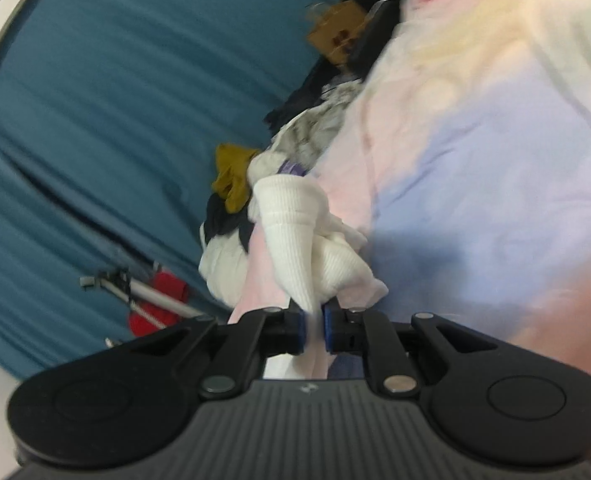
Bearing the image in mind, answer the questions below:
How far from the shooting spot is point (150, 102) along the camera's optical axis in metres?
1.327

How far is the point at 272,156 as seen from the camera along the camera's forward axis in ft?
3.377

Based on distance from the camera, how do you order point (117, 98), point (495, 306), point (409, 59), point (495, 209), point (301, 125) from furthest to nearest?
1. point (117, 98)
2. point (301, 125)
3. point (409, 59)
4. point (495, 209)
5. point (495, 306)

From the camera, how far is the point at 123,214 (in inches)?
55.13

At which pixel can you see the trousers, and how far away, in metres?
(297,229), 0.138 metres

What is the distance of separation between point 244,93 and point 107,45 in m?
0.832

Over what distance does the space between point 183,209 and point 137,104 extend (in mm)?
596

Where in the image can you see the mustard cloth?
(232,171)

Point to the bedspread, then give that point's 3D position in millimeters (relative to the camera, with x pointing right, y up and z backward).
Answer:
[493, 171], at (174, 59, -230)

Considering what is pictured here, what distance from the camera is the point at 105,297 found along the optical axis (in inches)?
58.02

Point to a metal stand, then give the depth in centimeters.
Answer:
[159, 300], 130.5 centimeters

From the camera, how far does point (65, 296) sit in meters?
1.408

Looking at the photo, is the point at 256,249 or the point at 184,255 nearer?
the point at 256,249

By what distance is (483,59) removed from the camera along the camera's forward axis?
0.261 meters

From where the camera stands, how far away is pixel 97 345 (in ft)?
4.959

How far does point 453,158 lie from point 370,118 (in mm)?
190

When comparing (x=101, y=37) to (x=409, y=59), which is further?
(x=101, y=37)

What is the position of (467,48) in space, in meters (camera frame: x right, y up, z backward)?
(0.210, 0.235, -0.287)

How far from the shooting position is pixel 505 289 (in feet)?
0.603

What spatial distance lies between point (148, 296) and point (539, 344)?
1.420 metres

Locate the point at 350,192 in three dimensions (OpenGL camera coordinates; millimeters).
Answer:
(72, 62, -401)
